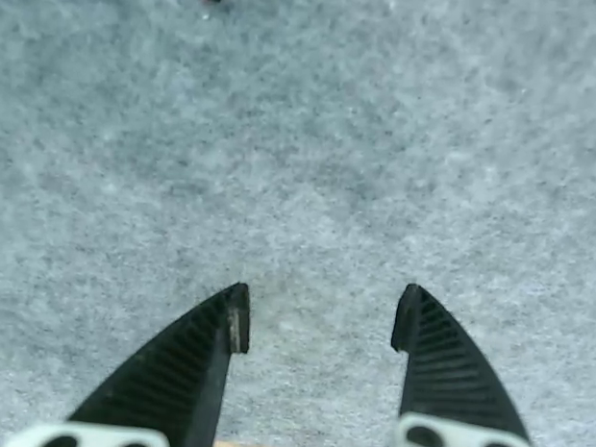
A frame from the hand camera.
Q: Give me the depth of the surface at (390, 88).
A: Around 12.3 cm
Q: Would you say the surface at (491, 73) lies more than 7.4 cm from where the camera is? Yes or no?
A: Yes
Q: Compare the depth of the surface at (144, 407) and the surface at (389, 306); which is closer to the camera?
A: The surface at (144, 407)
